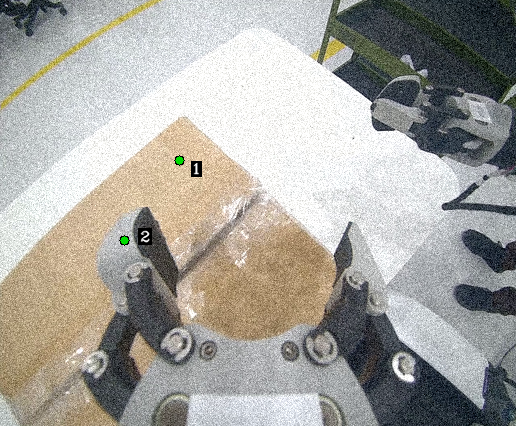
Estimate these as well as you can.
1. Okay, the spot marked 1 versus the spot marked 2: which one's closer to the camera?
spot marked 2
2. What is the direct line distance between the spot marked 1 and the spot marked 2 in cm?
12.2
